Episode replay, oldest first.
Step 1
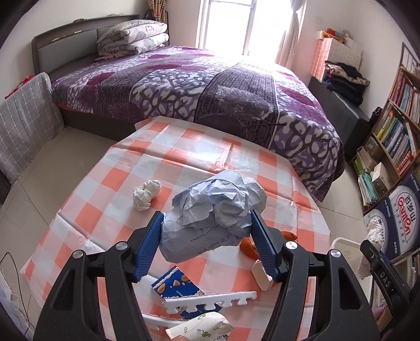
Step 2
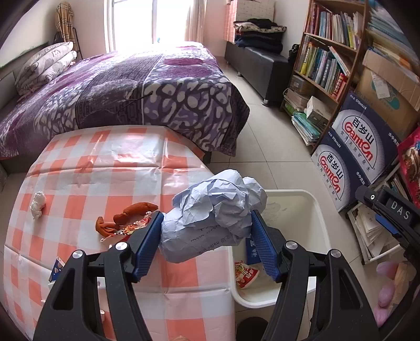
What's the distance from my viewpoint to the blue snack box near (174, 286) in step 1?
Somewhere near 198 mm.
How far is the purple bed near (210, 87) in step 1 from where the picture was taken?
I'd say 510 mm.
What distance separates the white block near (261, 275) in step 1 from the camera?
It's roughly 216 mm from the lens.
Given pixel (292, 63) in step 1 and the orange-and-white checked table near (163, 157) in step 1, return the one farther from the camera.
Probably pixel (292, 63) in step 1.
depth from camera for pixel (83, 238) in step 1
Pixel (83, 238) in step 1 sits about 231 mm away.
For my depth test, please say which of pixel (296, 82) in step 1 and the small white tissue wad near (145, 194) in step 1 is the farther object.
That would be pixel (296, 82) in step 1.
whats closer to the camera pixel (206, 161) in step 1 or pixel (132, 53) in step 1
Pixel (206, 161) in step 1, I think.
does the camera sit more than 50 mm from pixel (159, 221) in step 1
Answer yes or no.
Yes
